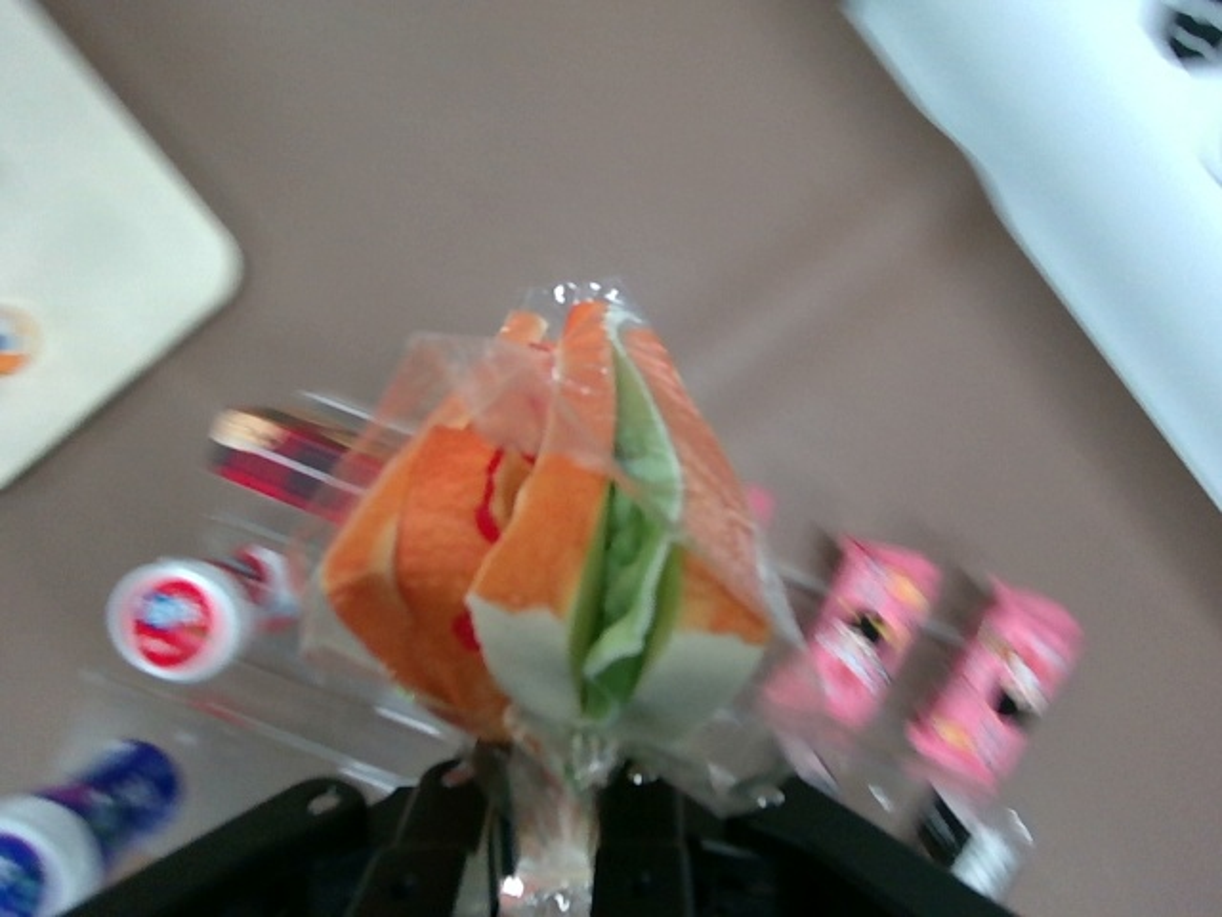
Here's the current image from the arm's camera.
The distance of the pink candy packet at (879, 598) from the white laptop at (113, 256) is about 57 cm.
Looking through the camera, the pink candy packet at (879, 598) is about 46 cm away.
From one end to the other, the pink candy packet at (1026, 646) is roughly 13 cm.
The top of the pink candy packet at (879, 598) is 6 cm above the table.
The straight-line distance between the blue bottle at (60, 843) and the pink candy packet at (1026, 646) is 51 cm.
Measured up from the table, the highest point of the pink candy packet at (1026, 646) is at 6 cm.
